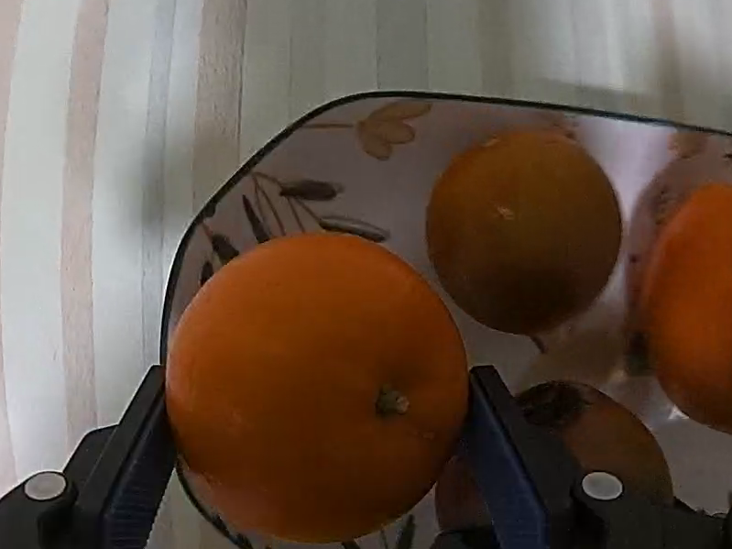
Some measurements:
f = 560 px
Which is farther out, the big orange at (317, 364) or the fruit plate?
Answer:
the fruit plate
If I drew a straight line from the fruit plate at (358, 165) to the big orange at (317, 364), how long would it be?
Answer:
2.9 inches
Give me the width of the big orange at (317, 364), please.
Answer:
2.3 inches
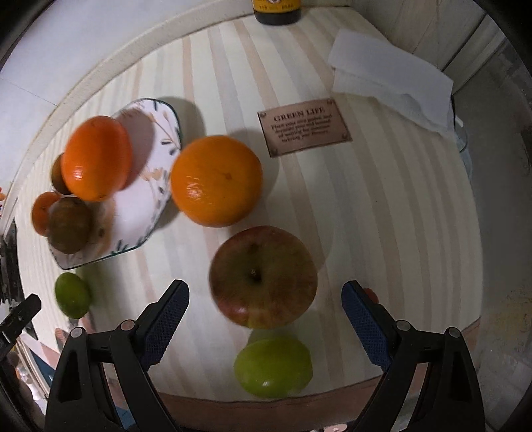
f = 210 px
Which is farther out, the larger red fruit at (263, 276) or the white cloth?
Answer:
the white cloth
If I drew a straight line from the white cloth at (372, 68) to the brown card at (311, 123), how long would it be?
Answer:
3.6 inches
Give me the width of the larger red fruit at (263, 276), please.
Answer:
2.3 inches
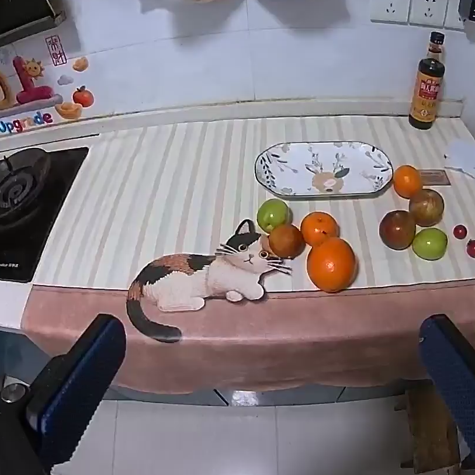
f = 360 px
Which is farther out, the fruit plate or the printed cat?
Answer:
the fruit plate
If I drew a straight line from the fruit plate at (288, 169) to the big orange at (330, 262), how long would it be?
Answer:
10.4 inches
